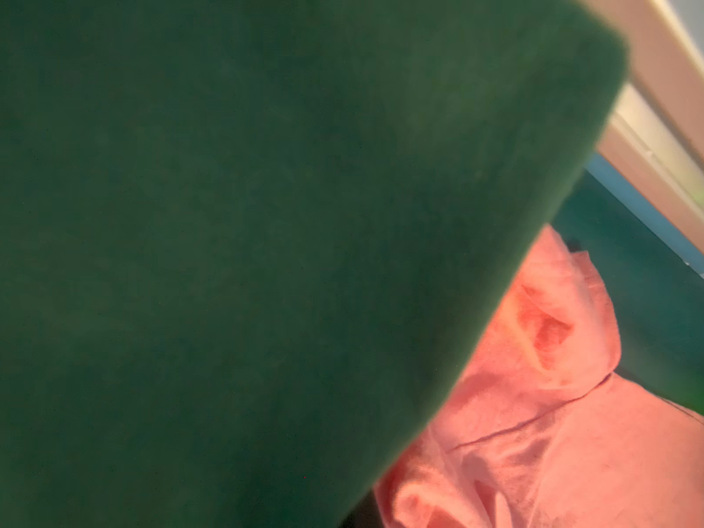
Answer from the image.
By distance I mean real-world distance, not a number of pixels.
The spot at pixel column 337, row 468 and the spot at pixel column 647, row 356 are 28cm apart.
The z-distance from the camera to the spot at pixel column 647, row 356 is 23cm.
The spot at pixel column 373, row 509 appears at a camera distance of 7cm.
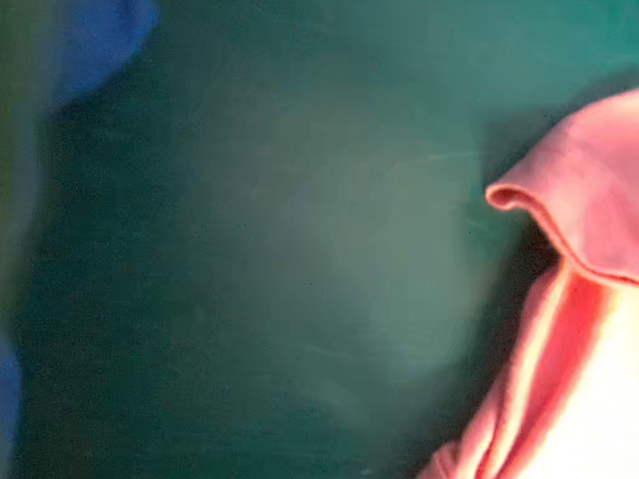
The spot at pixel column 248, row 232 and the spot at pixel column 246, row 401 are 3cm apart.
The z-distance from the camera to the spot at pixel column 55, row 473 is 8cm.
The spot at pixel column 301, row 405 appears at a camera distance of 9cm.
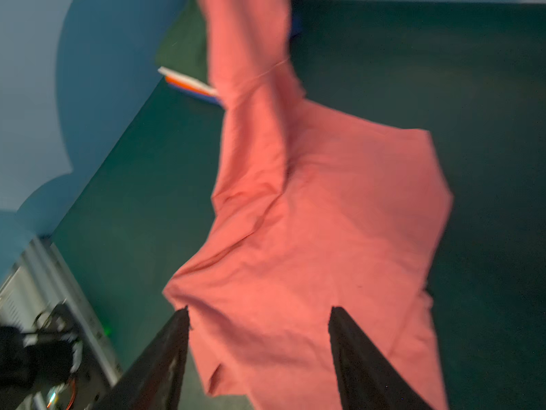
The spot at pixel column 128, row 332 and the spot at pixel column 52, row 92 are 46cm apart.
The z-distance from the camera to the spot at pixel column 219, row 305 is 33cm.
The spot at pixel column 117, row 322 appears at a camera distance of 37cm.
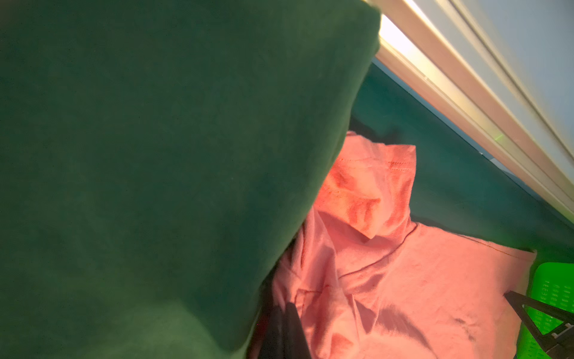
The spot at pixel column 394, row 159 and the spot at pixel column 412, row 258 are 11cm apart.
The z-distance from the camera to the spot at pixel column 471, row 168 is 27cm.
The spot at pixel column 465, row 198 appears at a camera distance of 27cm.
